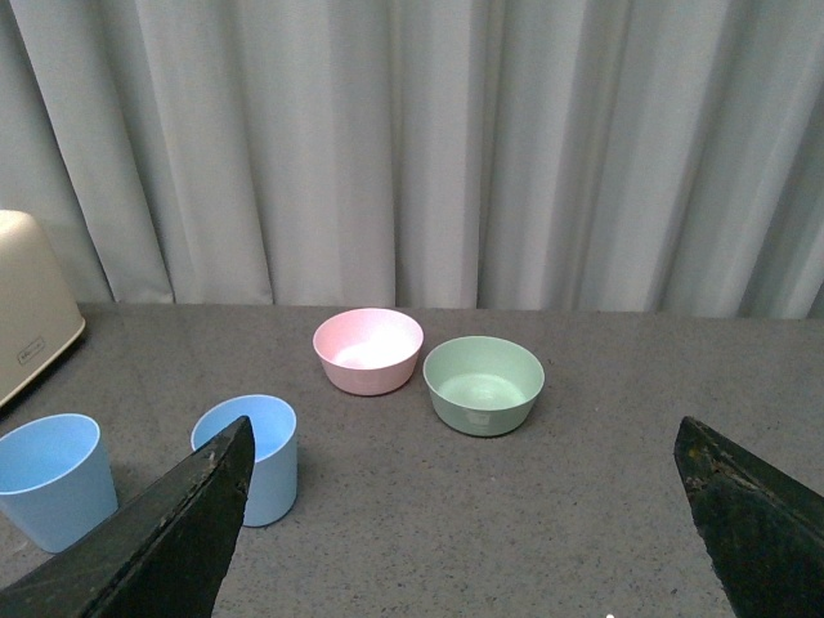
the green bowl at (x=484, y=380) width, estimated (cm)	11
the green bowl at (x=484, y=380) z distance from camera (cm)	56
